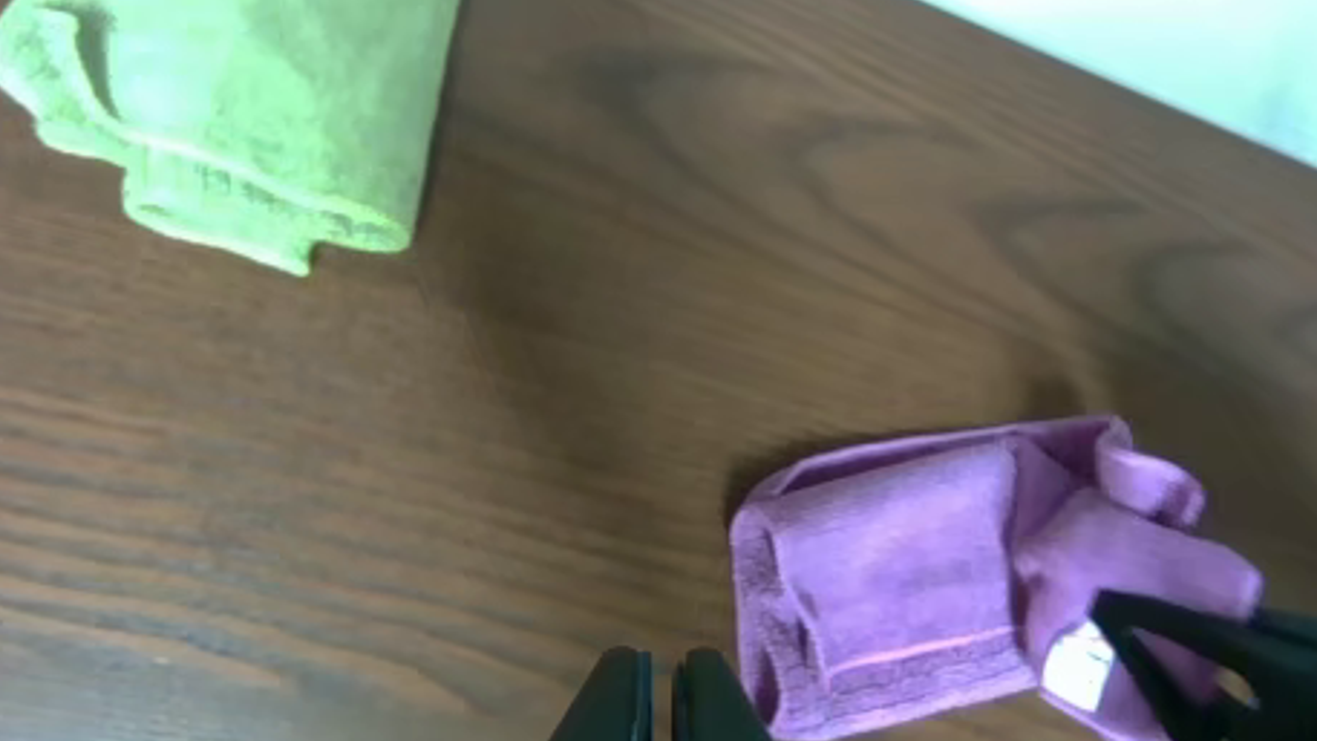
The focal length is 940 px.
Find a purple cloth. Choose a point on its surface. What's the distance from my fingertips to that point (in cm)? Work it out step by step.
Where the fingertips would meet: at (647, 696), depth ~ 9.5 cm
Purple cloth: at (932, 549), depth ~ 39.0 cm
Ahead = object depth - fingertip depth = 39.0 - 9.5 = 29.5 cm
Right of the fingertips ~ 11.6 cm
Down from the fingertips ~ 4.3 cm
Straight-line distance = sqrt(ahead**2 + right**2 + down**2) = sqrt(29.5**2 + 11.6**2 + 4.3**2) = 32.0 cm
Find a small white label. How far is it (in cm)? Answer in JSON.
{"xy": [1082, 661], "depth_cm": 36.4}
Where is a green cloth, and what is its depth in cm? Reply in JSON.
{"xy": [217, 44], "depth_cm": 30.3}
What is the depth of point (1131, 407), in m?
0.464
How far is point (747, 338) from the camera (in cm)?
39.7
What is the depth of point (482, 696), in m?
0.335
